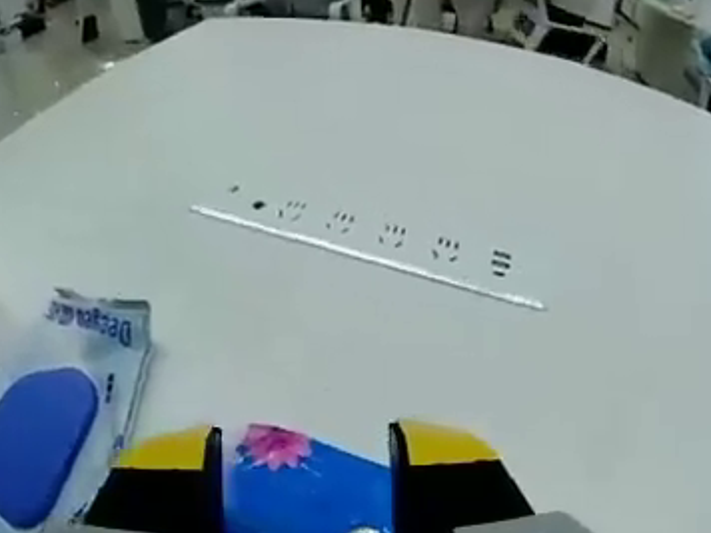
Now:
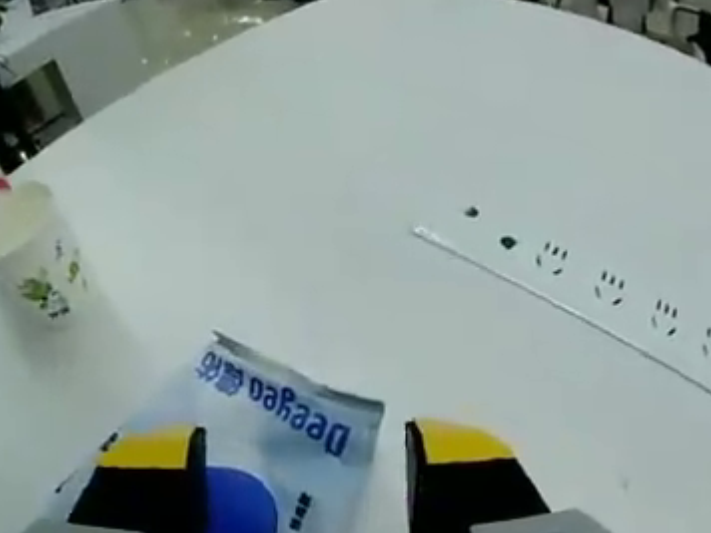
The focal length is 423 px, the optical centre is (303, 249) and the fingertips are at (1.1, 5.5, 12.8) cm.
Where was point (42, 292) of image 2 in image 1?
out of view
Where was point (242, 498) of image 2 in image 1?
[74, 387]
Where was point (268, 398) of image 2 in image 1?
[87, 320]
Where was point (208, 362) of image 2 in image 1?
[52, 308]
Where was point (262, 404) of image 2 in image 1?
[85, 325]
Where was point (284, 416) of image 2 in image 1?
[96, 327]
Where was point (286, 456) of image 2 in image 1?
[99, 354]
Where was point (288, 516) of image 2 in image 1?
[104, 394]
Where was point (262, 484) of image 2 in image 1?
[87, 375]
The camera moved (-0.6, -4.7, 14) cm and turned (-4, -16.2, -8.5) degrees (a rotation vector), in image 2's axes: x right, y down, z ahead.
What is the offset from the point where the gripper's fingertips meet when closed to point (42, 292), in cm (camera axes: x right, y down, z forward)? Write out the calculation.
Match in image 1: out of view, so can't triangulate
Depth by eye ≈ 22.3 cm
Right of the camera ≈ -16.0 cm
Down from the camera ≈ 2.7 cm
Offset = (right, down, depth) - fingertips = (-16.0, 2.7, 22.3) - (1.1, 5.5, 12.8) = (-17.1, -2.8, 9.5) cm
Between the fingers? no
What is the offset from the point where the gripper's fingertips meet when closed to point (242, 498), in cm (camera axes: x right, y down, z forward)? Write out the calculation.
Match in image 1: (74, 387)
Lens distortion: too large to triangulate
Depth by eye ≈ 15.6 cm
Right of the camera ≈ -2.6 cm
Down from the camera ≈ 10.6 cm
Offset = (right, down, depth) - fingertips = (-2.6, 10.6, 15.6) - (1.1, 5.5, 12.8) = (-3.7, 5.1, 2.8) cm
Between the fingers? no
